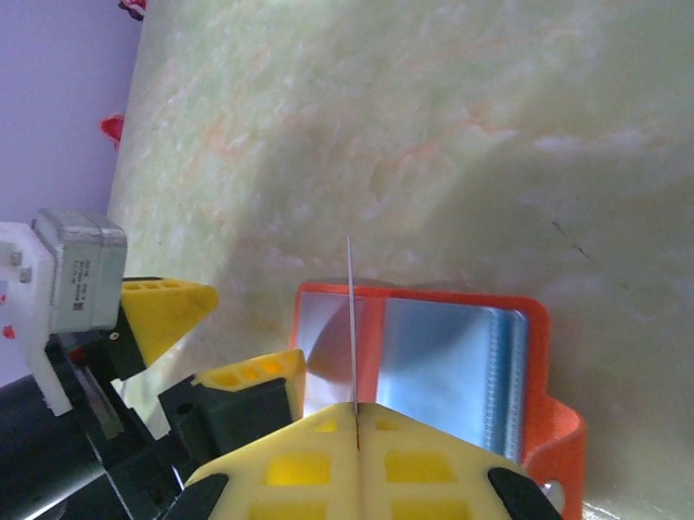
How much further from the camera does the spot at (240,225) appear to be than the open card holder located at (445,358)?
5.1 inches

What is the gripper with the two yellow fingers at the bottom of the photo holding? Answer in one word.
Needle

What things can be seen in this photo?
An open orange holder with clear plastic sleeves, yellow and black gripper parts, a thin needle-like rod, and a pale green marbled surface.

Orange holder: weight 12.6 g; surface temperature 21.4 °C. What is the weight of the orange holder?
12.6 g

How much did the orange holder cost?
The photo doesn't show what the orange holder cost, so I can't tell.

